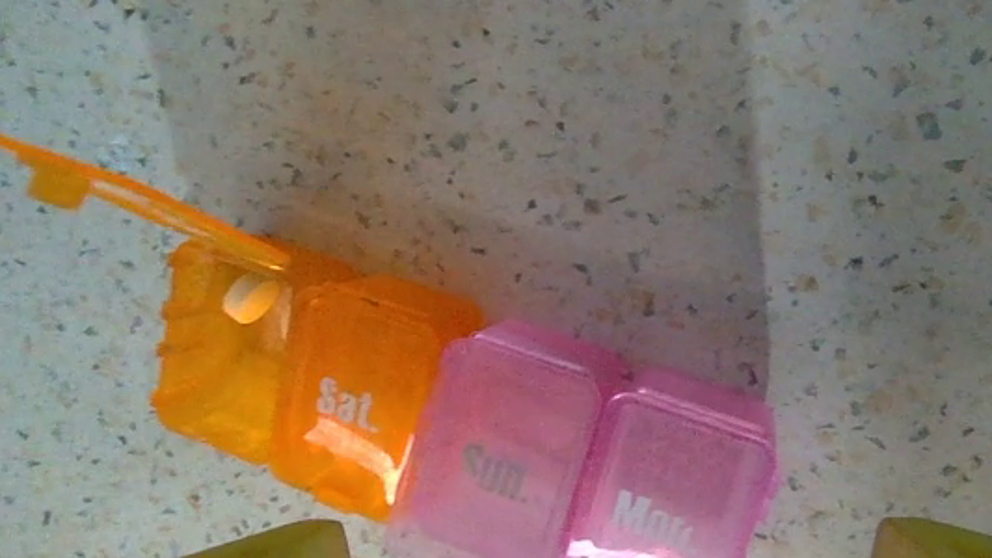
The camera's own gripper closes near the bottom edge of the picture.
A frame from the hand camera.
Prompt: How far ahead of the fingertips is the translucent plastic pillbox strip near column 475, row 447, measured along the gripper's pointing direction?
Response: 26 millimetres

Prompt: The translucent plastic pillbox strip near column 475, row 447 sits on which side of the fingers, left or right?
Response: left

